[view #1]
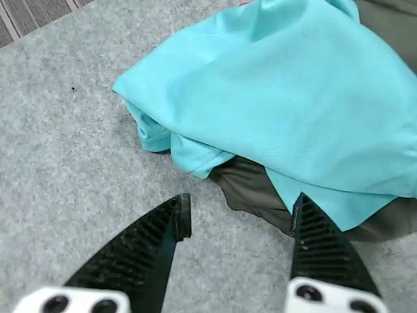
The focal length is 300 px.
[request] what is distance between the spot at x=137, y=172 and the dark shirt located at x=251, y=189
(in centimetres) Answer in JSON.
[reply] {"value_cm": 10.7}
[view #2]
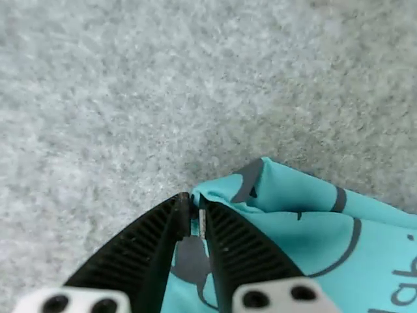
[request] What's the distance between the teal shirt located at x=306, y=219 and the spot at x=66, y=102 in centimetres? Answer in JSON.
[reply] {"value_cm": 10.8}
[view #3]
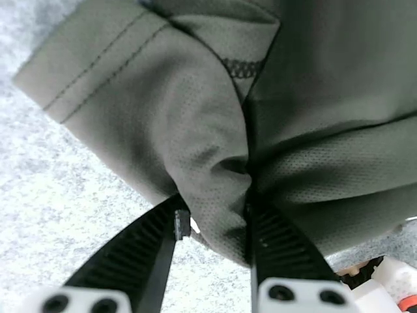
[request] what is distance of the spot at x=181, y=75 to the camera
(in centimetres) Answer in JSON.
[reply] {"value_cm": 10.2}
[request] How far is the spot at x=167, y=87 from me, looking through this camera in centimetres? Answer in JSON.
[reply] {"value_cm": 10.5}
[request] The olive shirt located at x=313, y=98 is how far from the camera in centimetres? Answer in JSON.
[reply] {"value_cm": 12.3}
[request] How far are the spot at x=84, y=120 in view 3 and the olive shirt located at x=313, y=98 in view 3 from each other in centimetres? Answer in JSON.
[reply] {"value_cm": 9.0}
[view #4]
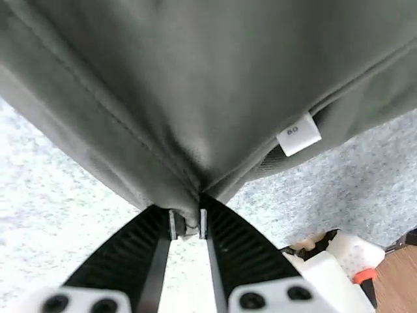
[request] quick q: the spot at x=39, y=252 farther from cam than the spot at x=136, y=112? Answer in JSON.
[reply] {"value": true}
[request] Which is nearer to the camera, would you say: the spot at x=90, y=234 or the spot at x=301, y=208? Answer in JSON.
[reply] {"value": "spot at x=90, y=234"}
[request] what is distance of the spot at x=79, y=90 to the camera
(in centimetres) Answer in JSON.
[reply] {"value_cm": 11.1}
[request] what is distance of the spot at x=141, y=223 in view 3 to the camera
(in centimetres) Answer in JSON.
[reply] {"value_cm": 10.6}
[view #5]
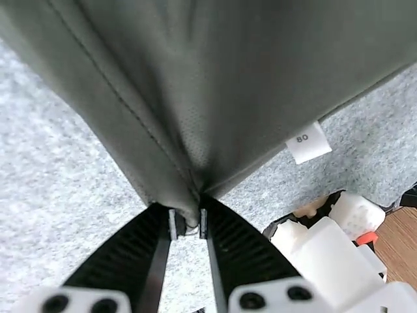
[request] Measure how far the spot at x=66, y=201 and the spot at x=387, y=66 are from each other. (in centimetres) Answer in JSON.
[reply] {"value_cm": 17.6}
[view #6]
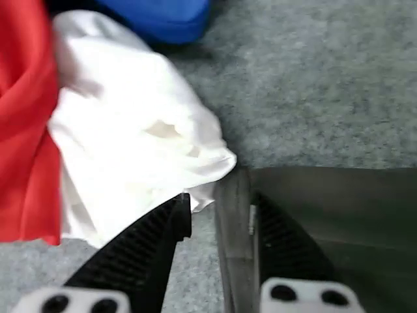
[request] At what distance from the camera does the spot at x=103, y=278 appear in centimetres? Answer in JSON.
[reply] {"value_cm": 8.2}
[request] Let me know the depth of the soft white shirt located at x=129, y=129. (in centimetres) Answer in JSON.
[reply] {"value_cm": 17.3}
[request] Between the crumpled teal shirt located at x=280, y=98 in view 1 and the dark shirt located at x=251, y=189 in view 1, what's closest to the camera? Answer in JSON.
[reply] {"value": "crumpled teal shirt"}
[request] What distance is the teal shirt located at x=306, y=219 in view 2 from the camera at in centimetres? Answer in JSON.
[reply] {"value_cm": 12.4}
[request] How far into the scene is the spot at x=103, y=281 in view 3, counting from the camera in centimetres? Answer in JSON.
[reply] {"value_cm": 8.1}
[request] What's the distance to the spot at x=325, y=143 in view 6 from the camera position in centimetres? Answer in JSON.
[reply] {"value_cm": 18.1}
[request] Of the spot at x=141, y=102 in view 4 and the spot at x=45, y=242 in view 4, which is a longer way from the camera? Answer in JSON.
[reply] {"value": "spot at x=45, y=242 in view 4"}
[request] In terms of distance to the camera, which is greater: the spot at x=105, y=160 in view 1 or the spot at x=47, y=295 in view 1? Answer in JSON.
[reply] {"value": "spot at x=105, y=160 in view 1"}
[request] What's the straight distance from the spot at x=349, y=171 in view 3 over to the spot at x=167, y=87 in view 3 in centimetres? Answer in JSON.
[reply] {"value_cm": 8.3}
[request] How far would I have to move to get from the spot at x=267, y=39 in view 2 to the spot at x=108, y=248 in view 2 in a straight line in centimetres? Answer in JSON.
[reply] {"value_cm": 9.4}
